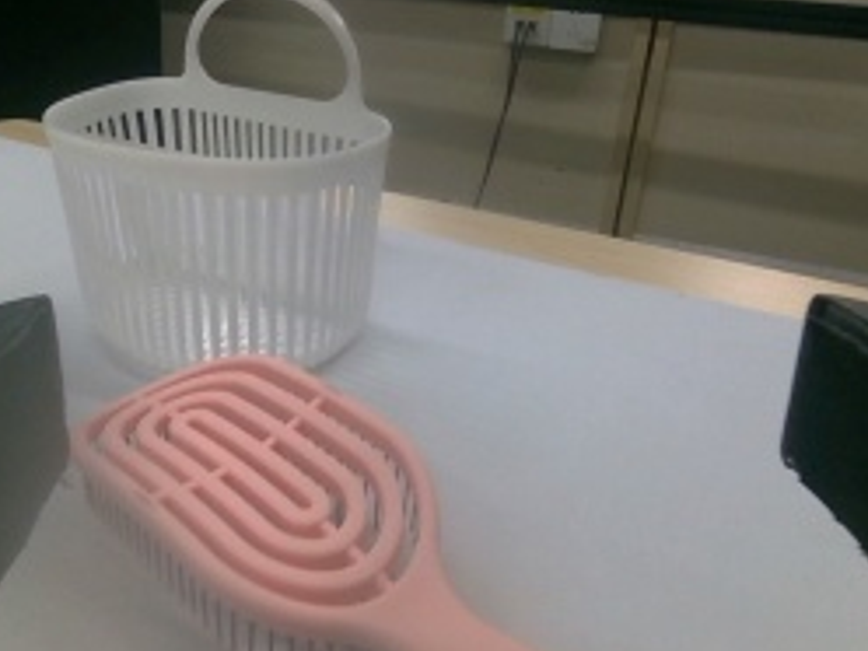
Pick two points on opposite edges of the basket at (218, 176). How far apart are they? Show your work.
Actual size ~ 12.4 cm
Opposite edges: (69, 219), (387, 151)
Apparent size = sqrt((387 - 69)**2 + (219 - 151)**2) = 325 px
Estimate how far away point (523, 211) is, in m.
1.578
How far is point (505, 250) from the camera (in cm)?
46.6
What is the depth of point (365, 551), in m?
0.193
